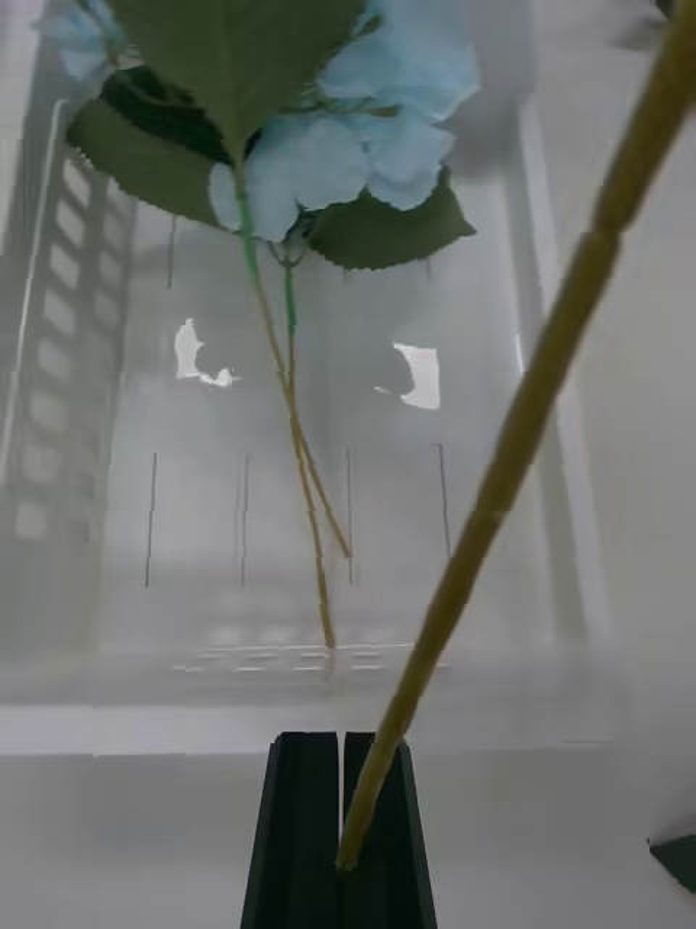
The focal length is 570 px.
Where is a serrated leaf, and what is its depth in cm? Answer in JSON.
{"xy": [366, 230], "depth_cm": 34.9}
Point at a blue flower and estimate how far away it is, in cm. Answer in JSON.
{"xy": [76, 34], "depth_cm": 25.7}
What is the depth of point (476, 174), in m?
0.36
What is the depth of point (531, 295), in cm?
32.7
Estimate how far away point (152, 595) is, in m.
0.30
